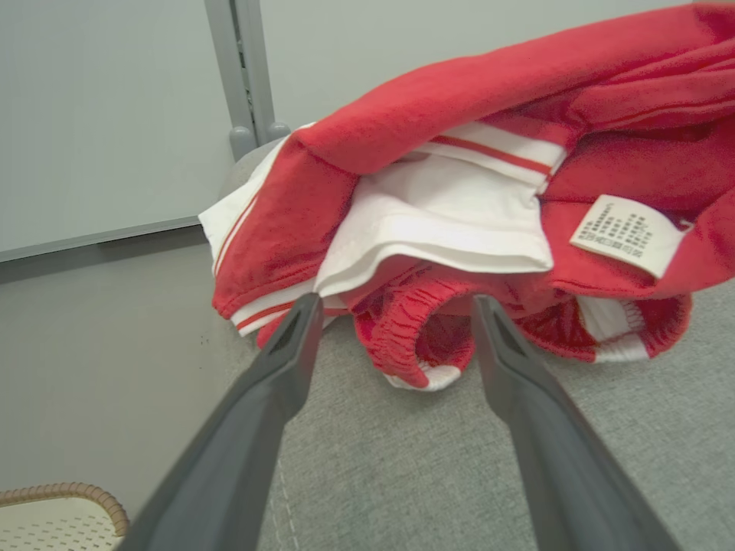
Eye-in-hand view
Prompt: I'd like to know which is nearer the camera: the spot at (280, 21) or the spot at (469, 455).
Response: The spot at (469, 455)

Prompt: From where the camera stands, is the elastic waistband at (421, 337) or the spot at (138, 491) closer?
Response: The elastic waistband at (421, 337)

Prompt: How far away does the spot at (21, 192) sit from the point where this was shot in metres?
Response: 0.610m

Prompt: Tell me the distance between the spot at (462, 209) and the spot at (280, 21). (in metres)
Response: 0.594m

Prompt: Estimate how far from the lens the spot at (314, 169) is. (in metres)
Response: 0.154m

